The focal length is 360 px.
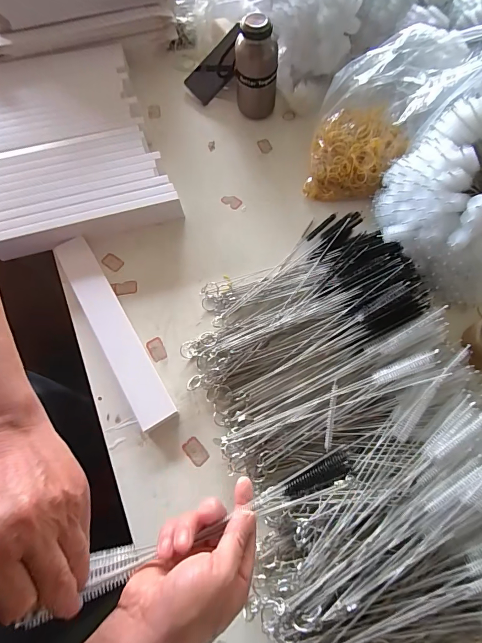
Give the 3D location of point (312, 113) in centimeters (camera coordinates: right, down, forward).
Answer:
(14.3, -41.4, 68.6)

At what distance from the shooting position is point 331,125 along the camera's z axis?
0.58 m

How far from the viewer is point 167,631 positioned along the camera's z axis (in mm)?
256

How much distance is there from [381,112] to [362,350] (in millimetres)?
399

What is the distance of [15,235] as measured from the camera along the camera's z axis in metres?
0.58

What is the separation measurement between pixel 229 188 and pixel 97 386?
407mm

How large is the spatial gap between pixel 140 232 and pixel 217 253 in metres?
0.14

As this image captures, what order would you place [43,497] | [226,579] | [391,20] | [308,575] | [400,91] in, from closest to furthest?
[43,497] → [226,579] → [308,575] → [400,91] → [391,20]

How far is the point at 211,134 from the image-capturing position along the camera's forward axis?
0.70m

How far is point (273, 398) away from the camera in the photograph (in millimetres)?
497

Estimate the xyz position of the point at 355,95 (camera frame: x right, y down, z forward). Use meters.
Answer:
(0.183, -0.361, 0.545)

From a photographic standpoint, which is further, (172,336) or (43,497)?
(172,336)

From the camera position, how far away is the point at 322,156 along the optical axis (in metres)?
0.60

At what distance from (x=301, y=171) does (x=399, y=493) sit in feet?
1.72

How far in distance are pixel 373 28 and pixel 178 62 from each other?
1.325ft

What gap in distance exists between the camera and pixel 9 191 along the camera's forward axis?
606mm

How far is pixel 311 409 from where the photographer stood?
0.48 metres

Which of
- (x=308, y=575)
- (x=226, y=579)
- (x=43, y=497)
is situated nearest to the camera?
(x=43, y=497)

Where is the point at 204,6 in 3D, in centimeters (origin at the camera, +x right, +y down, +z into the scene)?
(-7.5, -66.5, 72.8)

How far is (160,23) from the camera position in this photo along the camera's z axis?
0.73 meters

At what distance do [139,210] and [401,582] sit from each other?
600 mm

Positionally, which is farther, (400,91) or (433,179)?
(400,91)

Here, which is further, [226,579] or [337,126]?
[337,126]
